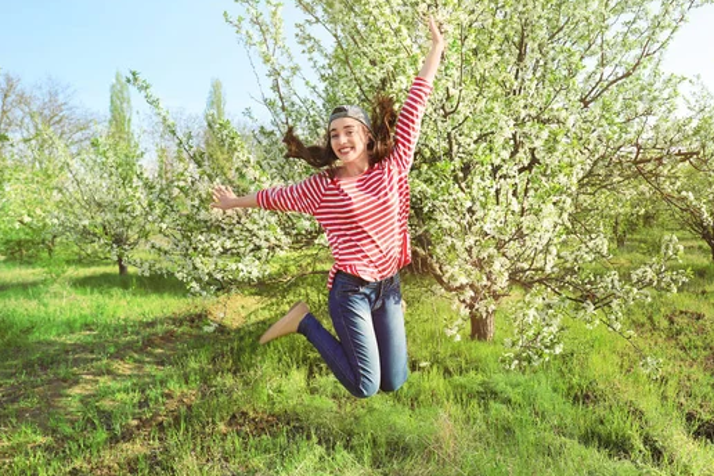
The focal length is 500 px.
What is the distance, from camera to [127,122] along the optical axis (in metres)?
35.8

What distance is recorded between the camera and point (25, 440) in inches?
192

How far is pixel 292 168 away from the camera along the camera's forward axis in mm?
5890

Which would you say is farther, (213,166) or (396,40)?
(213,166)

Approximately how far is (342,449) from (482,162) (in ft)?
9.32

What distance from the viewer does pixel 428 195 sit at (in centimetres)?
488

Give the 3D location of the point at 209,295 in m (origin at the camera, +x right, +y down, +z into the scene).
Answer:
(-1.60, 0.63, 5.42)

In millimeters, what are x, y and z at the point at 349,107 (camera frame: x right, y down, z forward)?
(-51, -908, 3462)

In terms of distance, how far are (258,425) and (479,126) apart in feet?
11.8

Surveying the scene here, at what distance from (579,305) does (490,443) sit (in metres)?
1.74

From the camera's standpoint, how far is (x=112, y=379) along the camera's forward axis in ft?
21.3

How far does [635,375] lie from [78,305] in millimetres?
9642

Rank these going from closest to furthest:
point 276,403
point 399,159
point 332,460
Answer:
point 399,159
point 332,460
point 276,403

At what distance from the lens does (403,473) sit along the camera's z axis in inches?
152

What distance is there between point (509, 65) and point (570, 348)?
3.77 m

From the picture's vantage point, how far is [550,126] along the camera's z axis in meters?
4.80

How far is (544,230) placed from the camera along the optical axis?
182 inches

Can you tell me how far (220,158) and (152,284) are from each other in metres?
6.78

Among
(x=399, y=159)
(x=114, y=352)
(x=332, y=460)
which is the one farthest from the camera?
(x=114, y=352)

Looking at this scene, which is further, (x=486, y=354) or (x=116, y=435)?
(x=486, y=354)

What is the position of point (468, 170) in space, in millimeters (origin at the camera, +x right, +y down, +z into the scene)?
(1287, -774, 5695)

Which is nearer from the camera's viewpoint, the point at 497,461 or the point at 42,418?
the point at 497,461

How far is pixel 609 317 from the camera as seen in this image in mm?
4729
